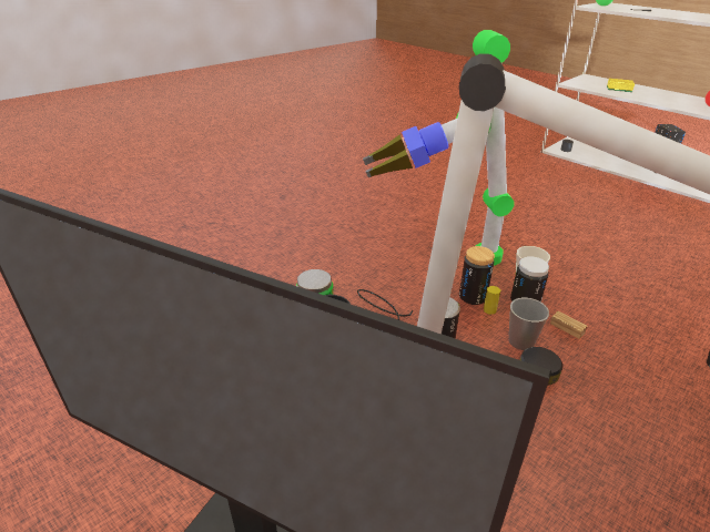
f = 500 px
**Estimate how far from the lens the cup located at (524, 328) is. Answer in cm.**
104.5 cm

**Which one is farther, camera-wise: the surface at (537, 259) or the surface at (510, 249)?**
the surface at (510, 249)

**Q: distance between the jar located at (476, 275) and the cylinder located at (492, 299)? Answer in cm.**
6.9 cm

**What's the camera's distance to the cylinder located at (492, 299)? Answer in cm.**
116.4 cm

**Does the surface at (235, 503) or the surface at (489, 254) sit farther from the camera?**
the surface at (489, 254)

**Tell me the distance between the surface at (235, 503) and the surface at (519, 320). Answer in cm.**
65.6 cm

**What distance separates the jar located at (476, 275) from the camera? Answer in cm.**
116.4 cm

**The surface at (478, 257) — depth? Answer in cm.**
115.2 cm

